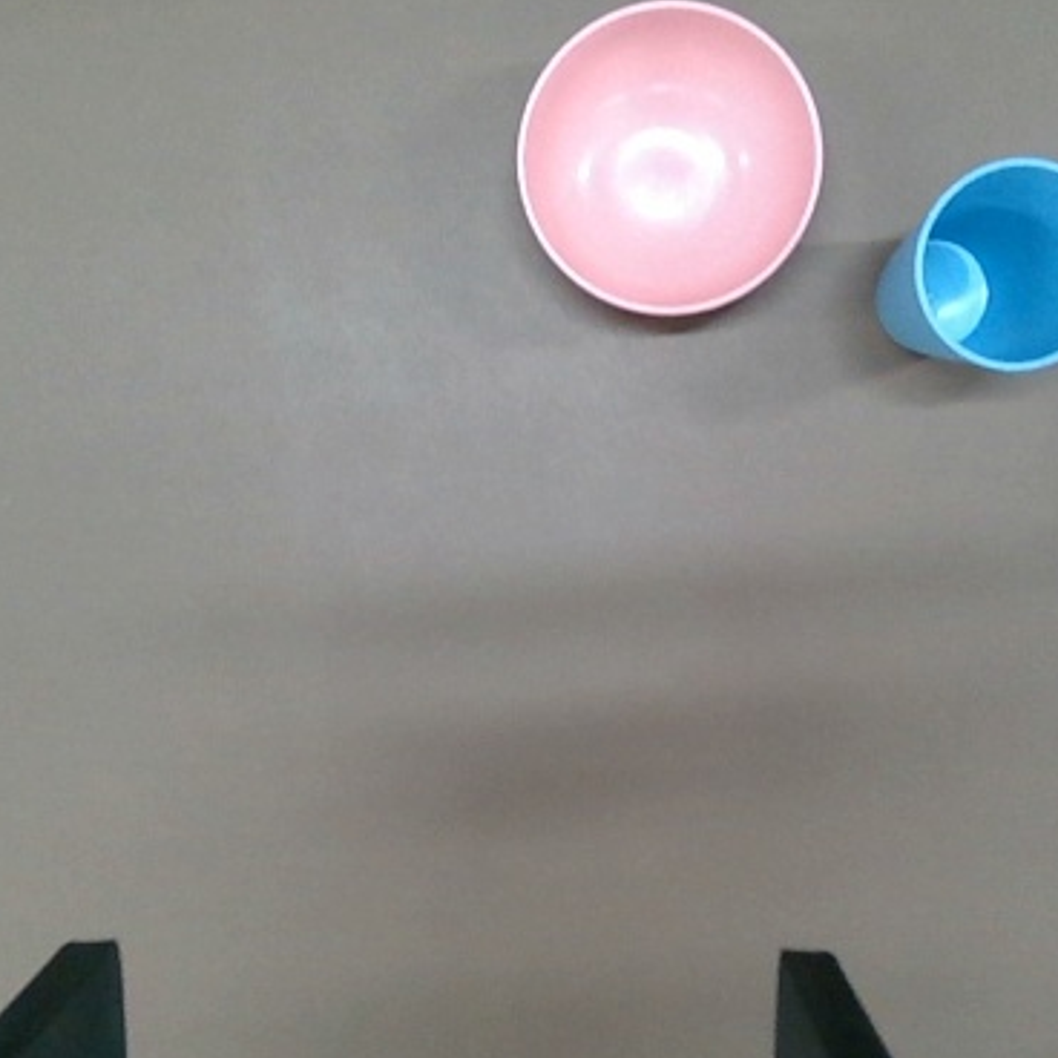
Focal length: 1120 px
Checking: how far is the pink bowl from my camera right now?
A. 53 centimetres
B. 28 centimetres
A
How wide should I open the fingers to get around the pink bowl?
A. 14 centimetres
B. 3 centimetres
C. 6 centimetres
A
the depth at the blue cup?
A. 28 centimetres
B. 101 centimetres
C. 53 centimetres
D. 14 centimetres
C
Give me the direct distance from the pink bowl at x=671, y=130 to the blue cup at x=1001, y=283.
A. 11 centimetres
B. 47 centimetres
C. 29 centimetres
D. 17 centimetres
D
